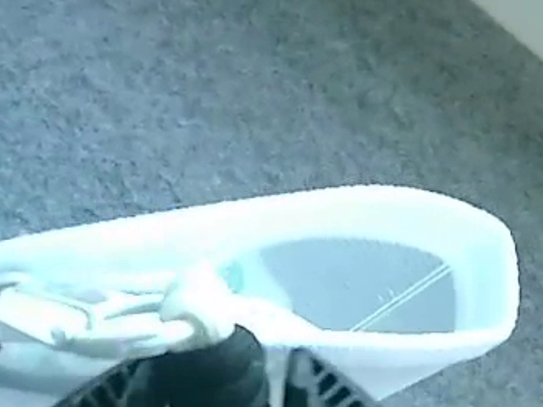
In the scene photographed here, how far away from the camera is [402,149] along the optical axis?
1.422ft

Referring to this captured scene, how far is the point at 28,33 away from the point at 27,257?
296 millimetres

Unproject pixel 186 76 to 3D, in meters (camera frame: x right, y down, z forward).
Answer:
(-0.049, -0.073, 0.406)

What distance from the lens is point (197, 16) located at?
16.94 inches

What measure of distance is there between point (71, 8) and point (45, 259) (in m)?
0.313

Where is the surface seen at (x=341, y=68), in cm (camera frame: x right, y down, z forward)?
(4.3, -8.4, 44.9)

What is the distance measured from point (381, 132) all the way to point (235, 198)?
0.111m

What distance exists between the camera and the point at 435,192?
1.398 ft

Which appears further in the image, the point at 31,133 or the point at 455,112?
the point at 455,112

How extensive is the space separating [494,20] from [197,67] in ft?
0.761

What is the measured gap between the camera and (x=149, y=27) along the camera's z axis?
0.414 m

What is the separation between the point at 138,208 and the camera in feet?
1.161

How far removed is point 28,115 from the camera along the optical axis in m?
0.359

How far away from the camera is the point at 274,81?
0.426 metres

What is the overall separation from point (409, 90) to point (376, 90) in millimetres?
24

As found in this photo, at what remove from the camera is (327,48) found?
0.453 m

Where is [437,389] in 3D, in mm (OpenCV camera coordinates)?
(86, 96, 365)

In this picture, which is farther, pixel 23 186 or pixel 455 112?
pixel 455 112

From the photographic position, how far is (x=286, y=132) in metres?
0.411

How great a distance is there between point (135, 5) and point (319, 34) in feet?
0.387

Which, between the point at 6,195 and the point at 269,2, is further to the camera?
the point at 269,2
